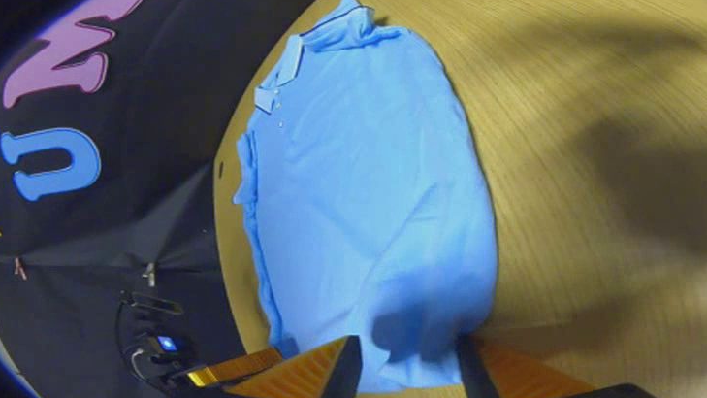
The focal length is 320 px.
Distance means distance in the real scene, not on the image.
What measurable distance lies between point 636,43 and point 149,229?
104.0 cm

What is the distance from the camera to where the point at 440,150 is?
0.571 ft

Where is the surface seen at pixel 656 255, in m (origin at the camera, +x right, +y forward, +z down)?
(0.121, 0.078, 0.024)

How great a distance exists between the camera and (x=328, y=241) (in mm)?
277

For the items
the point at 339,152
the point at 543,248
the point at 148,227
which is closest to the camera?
the point at 543,248

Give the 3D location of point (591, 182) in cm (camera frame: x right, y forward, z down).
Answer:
(10.3, 10.6, -1.1)

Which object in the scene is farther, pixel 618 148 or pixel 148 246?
pixel 148 246

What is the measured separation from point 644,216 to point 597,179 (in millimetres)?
29

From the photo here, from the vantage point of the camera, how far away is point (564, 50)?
0.113 meters

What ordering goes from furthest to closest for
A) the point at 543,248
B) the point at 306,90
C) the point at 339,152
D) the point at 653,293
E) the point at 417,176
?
the point at 306,90
the point at 339,152
the point at 417,176
the point at 543,248
the point at 653,293

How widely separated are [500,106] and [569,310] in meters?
0.124

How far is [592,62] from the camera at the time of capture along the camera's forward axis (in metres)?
0.102

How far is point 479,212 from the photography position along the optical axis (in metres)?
0.149

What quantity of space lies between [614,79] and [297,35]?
0.440 meters

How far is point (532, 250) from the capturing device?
0.128 metres

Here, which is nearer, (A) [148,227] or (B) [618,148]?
(B) [618,148]

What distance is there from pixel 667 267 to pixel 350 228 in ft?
0.709

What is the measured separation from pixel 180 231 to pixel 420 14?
2.960 feet

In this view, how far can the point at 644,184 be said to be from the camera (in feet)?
0.278

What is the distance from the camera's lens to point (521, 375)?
0.269 ft

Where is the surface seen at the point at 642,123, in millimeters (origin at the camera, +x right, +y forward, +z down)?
(118, 84, -40)

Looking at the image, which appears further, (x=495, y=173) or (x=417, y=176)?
(x=417, y=176)

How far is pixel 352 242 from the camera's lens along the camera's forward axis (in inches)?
9.66
